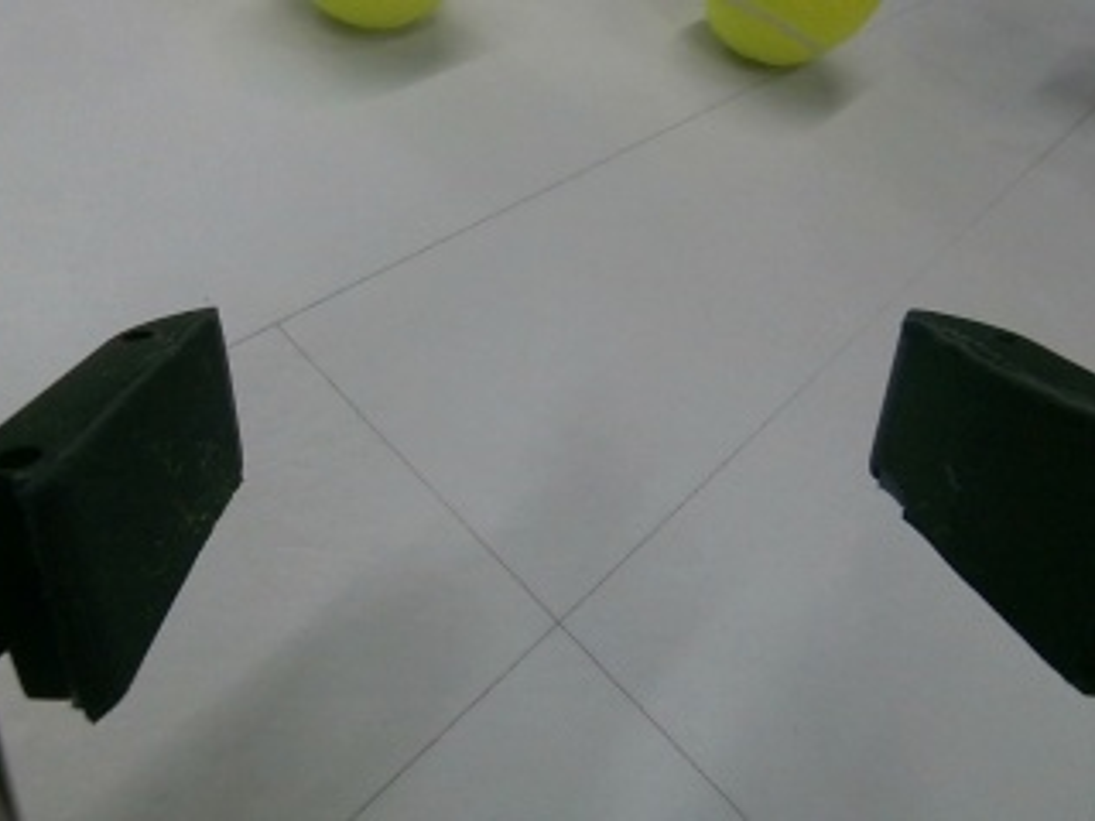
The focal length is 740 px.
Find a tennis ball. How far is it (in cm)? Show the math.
Pixel: (788, 39)
Opposite edges: (716, 32), (853, 32)
Size in the image = 853 − 716 = 137 px
Real size ≈ 4.7 cm
Distance from the camera = focal length × real size ÷ size in the image = 740 × 4.7 ÷ 137 = 25.4 cm
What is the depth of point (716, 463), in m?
0.167
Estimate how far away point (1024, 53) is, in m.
0.349
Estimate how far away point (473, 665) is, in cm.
13.0
